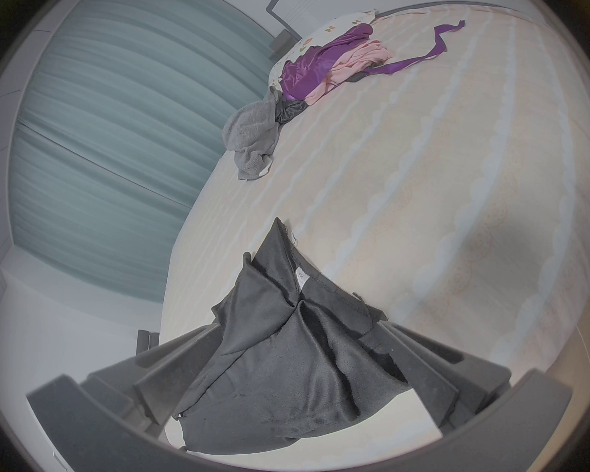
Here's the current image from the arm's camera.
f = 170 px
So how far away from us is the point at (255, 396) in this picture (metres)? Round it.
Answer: It's 0.15 m away.
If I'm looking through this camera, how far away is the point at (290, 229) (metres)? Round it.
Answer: About 0.23 m.
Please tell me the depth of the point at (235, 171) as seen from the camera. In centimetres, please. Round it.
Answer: Close to 58 cm.
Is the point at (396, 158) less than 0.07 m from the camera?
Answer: no
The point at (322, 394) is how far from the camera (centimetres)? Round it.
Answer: Roughly 10 cm.
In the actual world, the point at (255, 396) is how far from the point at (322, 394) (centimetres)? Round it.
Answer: About 10 cm apart.
